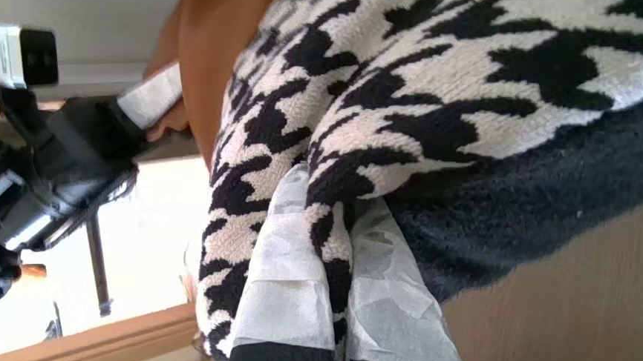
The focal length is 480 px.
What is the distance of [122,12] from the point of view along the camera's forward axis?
52.8 centimetres

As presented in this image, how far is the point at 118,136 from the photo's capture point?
35.6 cm

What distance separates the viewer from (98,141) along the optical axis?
35.3cm

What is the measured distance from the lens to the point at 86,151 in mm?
351

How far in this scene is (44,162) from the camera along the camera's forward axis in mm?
356

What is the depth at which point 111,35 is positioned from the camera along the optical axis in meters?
0.524

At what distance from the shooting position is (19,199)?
369 millimetres
